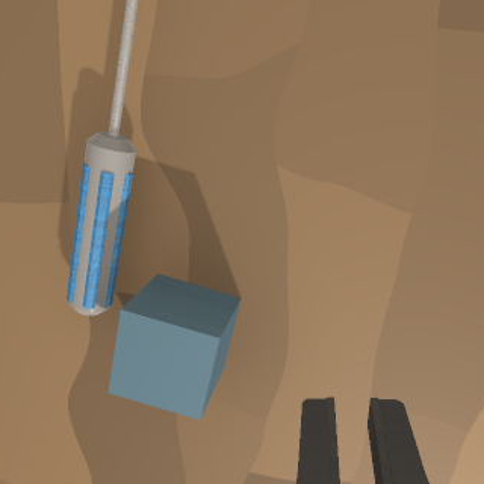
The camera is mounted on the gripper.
Q1. In this image, how far are the gripper's fingertips from the cube? Measure in centimetres. Format: JSON
A1. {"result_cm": 7.4}

Q2. Determine which is closer to the fingertips between the screwdriver and the spot at pixel (70, 442). Format: JSON
A2. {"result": "screwdriver"}

